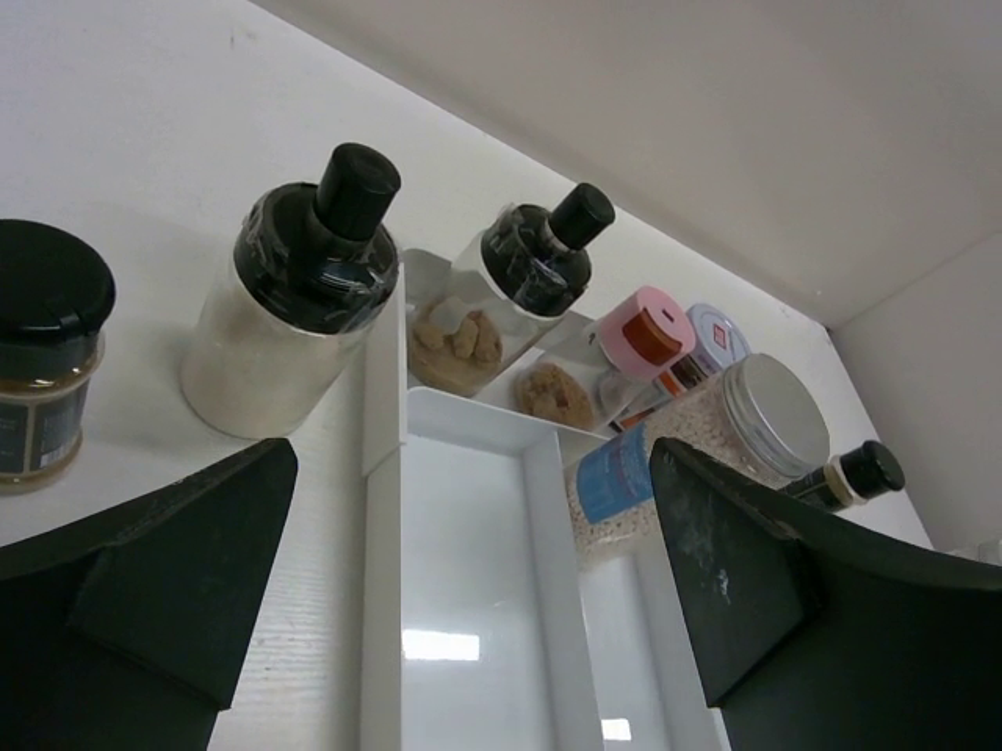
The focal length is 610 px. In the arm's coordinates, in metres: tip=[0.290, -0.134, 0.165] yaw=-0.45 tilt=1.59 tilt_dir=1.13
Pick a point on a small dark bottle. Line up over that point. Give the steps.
Small dark bottle: at (868, 473)
Spot straight below the gripper: (265, 627)
Gap right in the picture: about 0.370 m
Gap up in the picture: about 0.149 m
Picture right, in the arm's axes = (cos(yaw), sin(yaw)) = (cos(-0.45), sin(-0.45)) = (0.900, -0.435)
Picture up, in the arm's axes = (-sin(yaw), cos(yaw)) = (0.435, 0.900)
Move = gap right * picture right + gap up * picture up = 0.370 * (0.900, -0.435) + 0.149 * (0.435, 0.900) = (0.398, -0.027) m
New position = tip + move = (0.290, -0.134) + (0.398, -0.027) = (0.688, -0.161) m
Distance to move = sqrt(0.398^2 + (-0.027)^2) = 0.399 m
Lined up already (within 0.02 m)? 0.399 >= 0.02, so no
